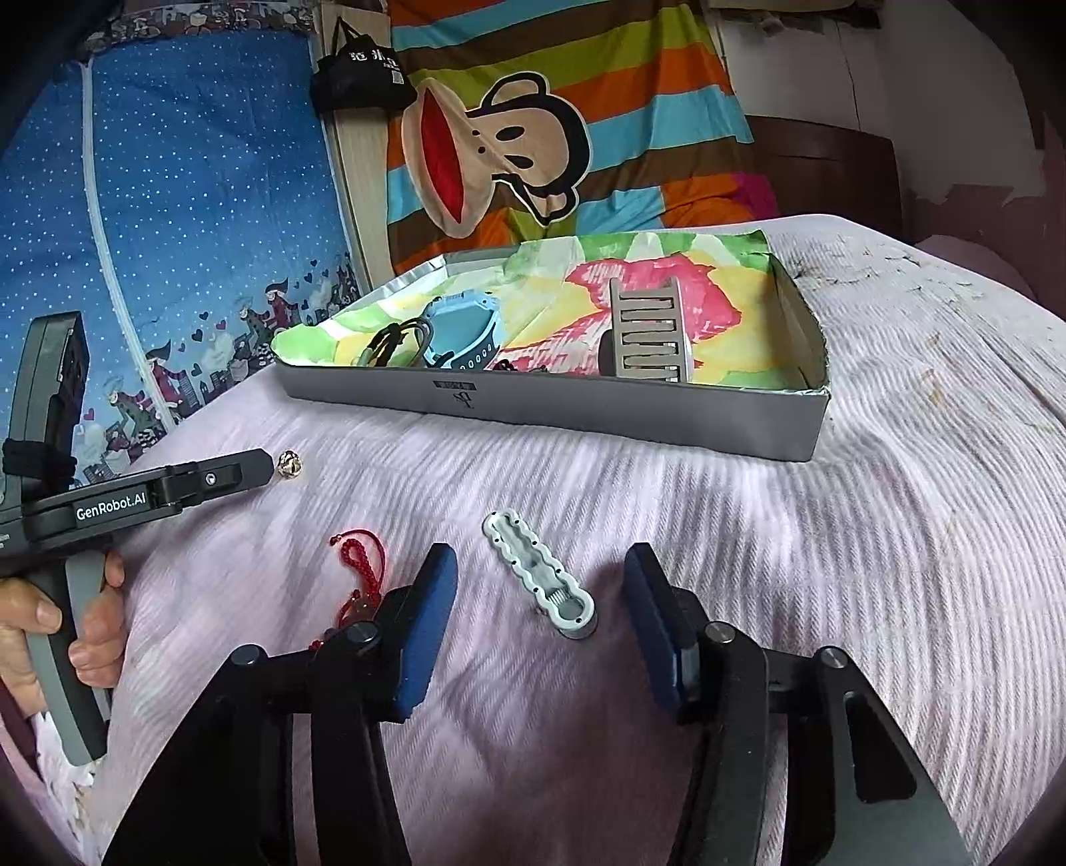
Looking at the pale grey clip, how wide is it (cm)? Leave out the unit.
1.3
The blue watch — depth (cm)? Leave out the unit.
24.5
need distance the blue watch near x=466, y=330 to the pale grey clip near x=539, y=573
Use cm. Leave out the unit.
17.0
